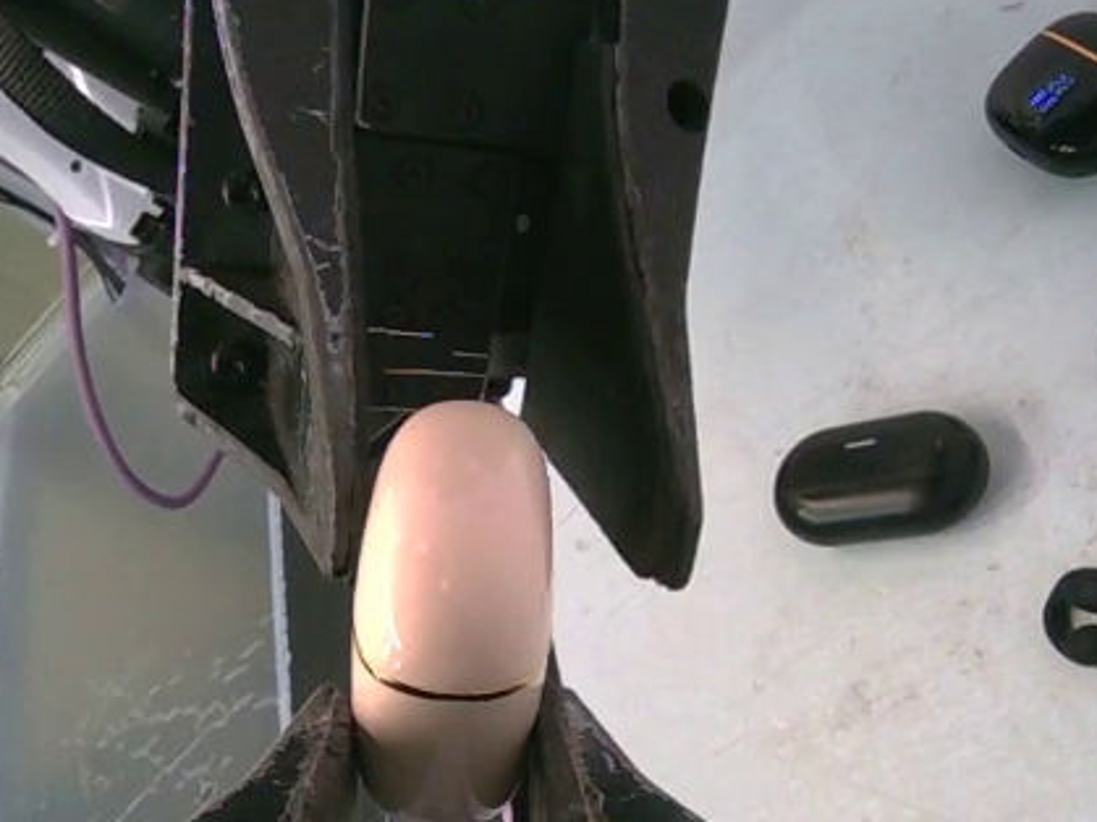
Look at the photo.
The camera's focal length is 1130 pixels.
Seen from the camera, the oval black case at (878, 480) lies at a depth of 34.2 centimeters.
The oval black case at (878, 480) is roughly 3.6 centimeters across.
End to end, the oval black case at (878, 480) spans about 6.3 centimeters.
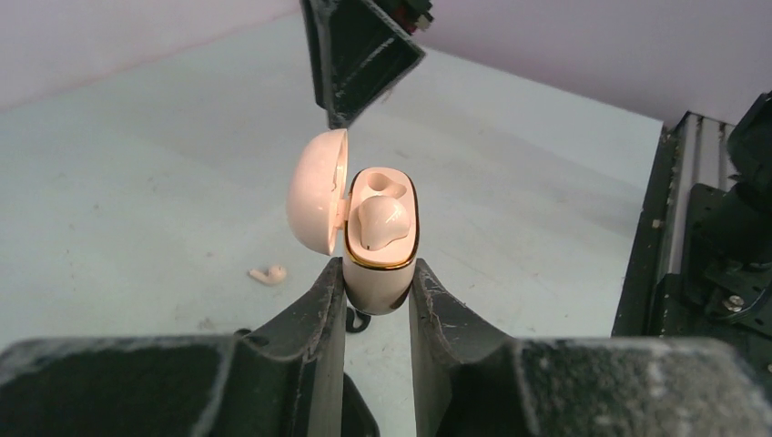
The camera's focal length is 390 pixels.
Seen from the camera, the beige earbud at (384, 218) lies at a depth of 10.9 centimeters.
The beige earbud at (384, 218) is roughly 1.4 centimeters across.
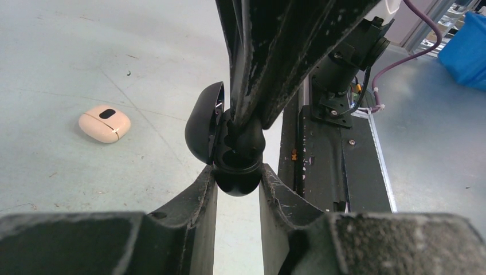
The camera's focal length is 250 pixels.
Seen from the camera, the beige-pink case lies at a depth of 28.6 centimeters.
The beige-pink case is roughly 5.1 centimeters across.
